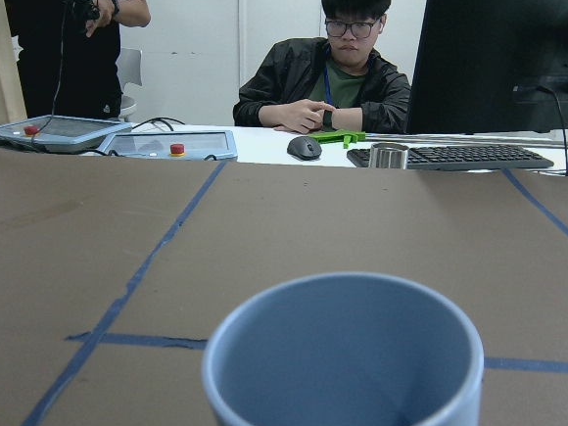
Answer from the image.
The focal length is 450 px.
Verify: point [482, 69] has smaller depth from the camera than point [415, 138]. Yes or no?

yes

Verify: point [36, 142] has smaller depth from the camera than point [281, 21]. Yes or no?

yes

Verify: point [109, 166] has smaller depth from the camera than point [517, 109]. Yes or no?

yes

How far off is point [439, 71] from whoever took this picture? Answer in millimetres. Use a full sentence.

The z-distance from the camera to point [439, 71] is 666 mm.

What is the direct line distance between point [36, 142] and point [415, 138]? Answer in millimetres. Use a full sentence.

The real-world distance between point [36, 142] and point [415, 138] is approximately 911 mm.

